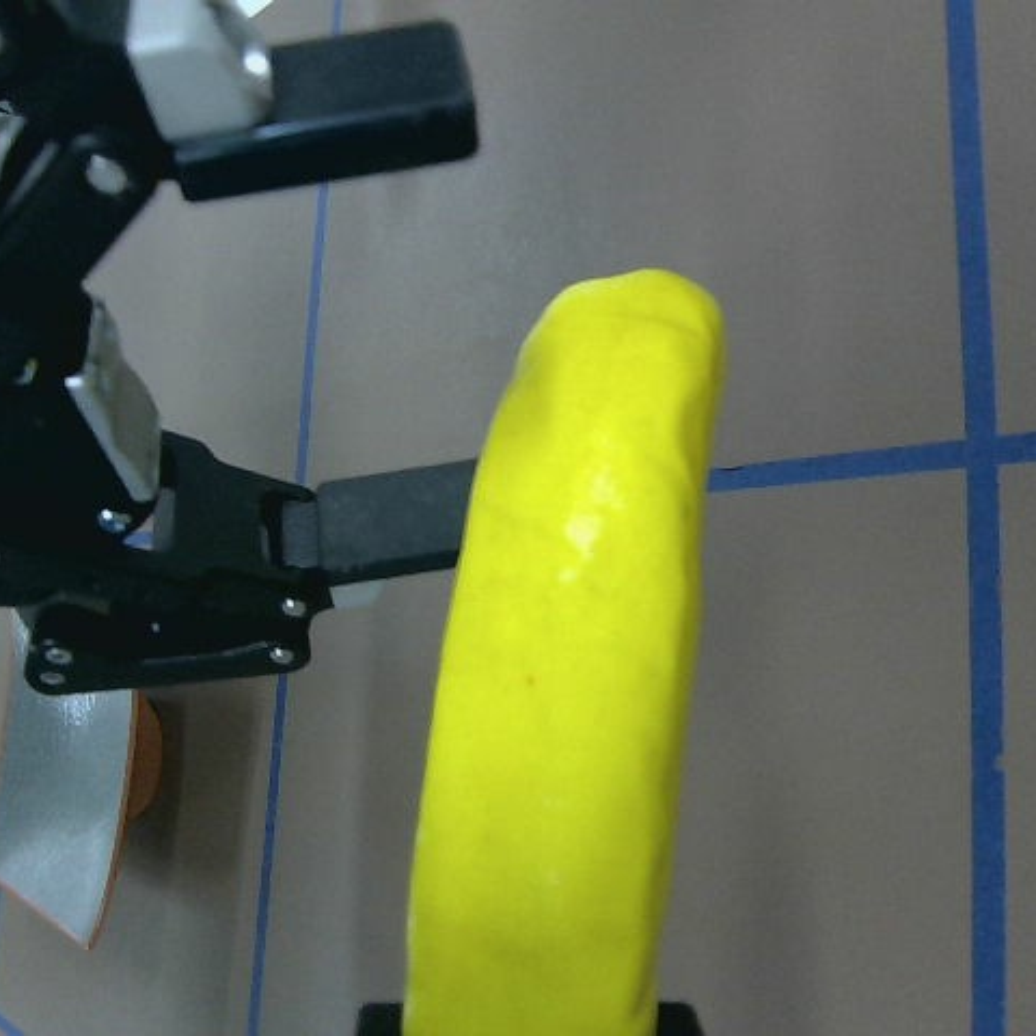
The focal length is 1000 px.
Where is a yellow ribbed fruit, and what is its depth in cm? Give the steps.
Location: (570, 648)
Opposite edges: (445, 643), (691, 670)
Span in the image = √((691 - 445)² + (670 - 643)²) = 247 px
Real span ≈ 3.4 cm
Depth = focal length × real span / span in the image = 1000 × 3.4 / 247 = 13.8 cm
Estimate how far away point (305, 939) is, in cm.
56.4
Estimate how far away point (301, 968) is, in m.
0.563
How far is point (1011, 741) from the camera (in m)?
0.325
